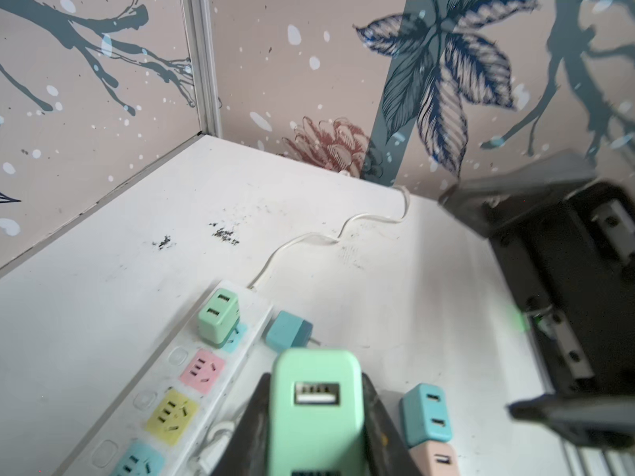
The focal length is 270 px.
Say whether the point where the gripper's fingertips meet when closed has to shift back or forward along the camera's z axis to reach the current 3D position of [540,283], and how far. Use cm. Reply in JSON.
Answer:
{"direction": "forward", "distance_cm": 6.6}

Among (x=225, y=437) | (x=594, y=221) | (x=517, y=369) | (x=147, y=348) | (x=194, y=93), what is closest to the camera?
(x=594, y=221)

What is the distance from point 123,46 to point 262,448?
2.043 ft

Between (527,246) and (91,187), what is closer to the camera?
(527,246)

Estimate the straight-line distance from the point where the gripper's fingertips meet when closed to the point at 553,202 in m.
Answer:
0.165

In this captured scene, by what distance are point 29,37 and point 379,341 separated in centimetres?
59.4

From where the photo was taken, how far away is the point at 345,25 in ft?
1.615

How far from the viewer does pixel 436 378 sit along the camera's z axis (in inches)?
13.30

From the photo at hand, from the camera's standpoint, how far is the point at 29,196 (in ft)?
1.271

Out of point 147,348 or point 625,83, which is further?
point 625,83

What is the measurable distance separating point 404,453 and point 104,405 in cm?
33.0

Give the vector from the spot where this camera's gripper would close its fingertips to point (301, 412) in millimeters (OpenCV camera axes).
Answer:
(-2, -7, -25)

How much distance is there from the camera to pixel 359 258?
45.6cm

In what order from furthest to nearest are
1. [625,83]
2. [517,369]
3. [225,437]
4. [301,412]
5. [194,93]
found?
[194,93], [625,83], [517,369], [225,437], [301,412]

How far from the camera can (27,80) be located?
35.1 centimetres

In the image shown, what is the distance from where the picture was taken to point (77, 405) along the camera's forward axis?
10.48 inches

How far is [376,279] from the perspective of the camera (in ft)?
1.419

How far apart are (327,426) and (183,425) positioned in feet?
0.794

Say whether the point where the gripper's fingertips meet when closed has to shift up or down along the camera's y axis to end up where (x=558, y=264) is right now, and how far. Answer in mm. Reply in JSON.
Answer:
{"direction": "up", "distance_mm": 34}

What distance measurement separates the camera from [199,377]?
10.69 inches

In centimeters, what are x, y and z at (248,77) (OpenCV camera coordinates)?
(-16.2, -35.0, 61.6)

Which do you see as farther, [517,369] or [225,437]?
[517,369]

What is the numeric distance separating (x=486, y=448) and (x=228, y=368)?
28.8 cm

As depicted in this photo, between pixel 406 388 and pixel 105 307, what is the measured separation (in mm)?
385

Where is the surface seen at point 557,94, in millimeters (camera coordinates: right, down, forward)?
(425, -239, 474)

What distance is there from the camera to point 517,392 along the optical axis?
341mm

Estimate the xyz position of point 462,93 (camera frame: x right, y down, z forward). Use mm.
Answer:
(277, -260, 511)
